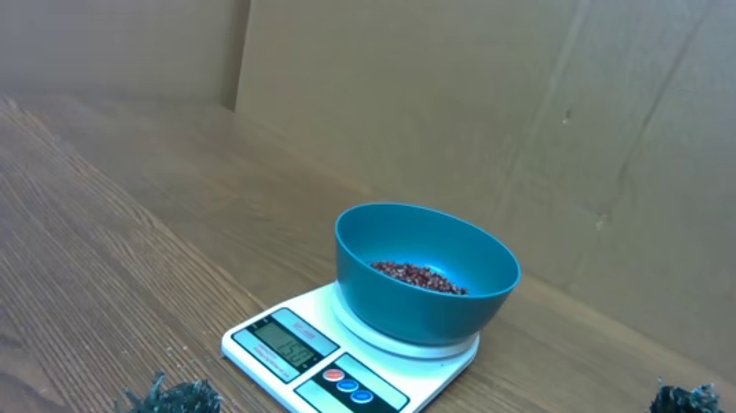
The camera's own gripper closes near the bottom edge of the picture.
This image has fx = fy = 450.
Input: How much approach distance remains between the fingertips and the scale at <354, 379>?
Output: 193 mm.
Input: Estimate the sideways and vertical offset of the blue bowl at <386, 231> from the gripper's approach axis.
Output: 53 mm to the left; 106 mm down.
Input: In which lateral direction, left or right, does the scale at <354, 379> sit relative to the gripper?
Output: Left.
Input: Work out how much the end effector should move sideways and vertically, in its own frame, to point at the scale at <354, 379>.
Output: 63 mm to the left; 162 mm down.
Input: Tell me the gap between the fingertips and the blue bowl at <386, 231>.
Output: 370 mm.
